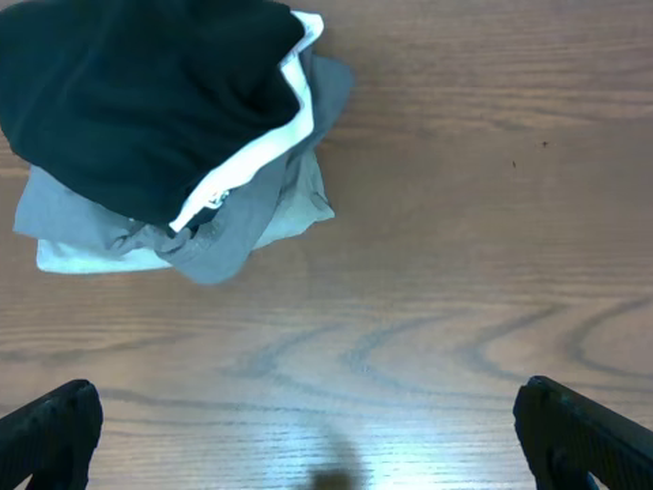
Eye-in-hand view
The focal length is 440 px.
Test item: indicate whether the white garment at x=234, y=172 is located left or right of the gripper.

left

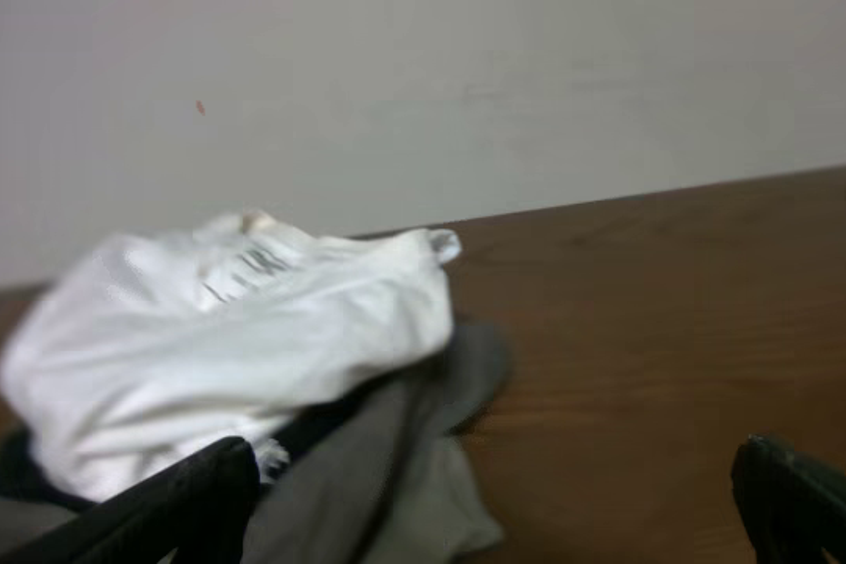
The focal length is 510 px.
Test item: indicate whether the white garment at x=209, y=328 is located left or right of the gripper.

left

